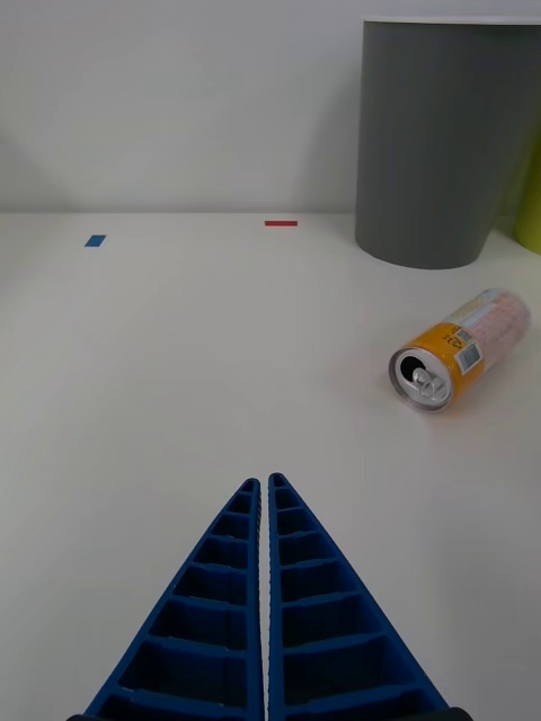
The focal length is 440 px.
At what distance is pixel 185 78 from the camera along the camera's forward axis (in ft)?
1.813

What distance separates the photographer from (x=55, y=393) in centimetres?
34.0

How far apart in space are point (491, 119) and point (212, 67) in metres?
0.341

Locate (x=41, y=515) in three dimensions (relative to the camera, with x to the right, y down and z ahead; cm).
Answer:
(-13.3, 8.9, 25.8)

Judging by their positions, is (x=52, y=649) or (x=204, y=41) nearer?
(x=52, y=649)

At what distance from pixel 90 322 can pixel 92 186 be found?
316 mm

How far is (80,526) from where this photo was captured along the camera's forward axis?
0.252m

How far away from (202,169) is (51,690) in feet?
1.954

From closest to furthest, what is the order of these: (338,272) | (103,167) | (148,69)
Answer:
1. (338,272)
2. (148,69)
3. (103,167)

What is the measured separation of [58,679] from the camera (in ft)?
0.635

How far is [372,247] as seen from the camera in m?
0.531

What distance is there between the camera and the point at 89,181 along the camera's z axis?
628 mm

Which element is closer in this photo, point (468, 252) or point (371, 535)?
point (371, 535)

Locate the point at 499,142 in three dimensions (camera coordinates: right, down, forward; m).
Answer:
(0.222, -0.212, 0.422)

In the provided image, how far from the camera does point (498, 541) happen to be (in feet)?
0.807

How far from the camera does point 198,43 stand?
53.1 centimetres

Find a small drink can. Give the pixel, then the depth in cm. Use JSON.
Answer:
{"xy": [461, 350], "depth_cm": 30.7}

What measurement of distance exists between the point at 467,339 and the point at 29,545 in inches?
12.04
